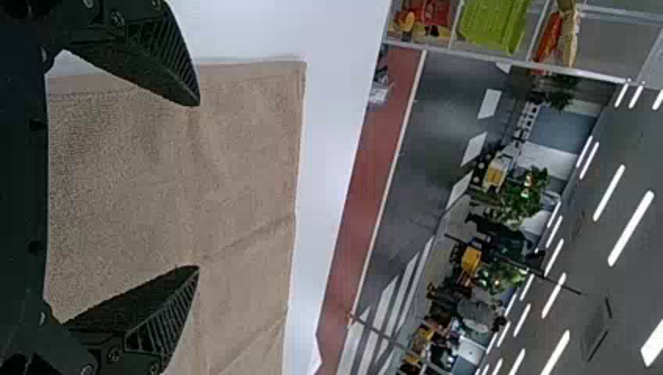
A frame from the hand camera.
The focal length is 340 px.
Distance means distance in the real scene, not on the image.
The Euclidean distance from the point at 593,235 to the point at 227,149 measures 829 cm.
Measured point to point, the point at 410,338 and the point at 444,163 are 507 cm apart.
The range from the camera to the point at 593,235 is 664 cm.
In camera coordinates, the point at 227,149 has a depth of 33 cm.
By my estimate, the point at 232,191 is 35 cm from the camera.
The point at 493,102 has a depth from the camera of 671 cm.
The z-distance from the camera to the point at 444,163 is 492 cm.
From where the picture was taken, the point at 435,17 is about 135 cm away.
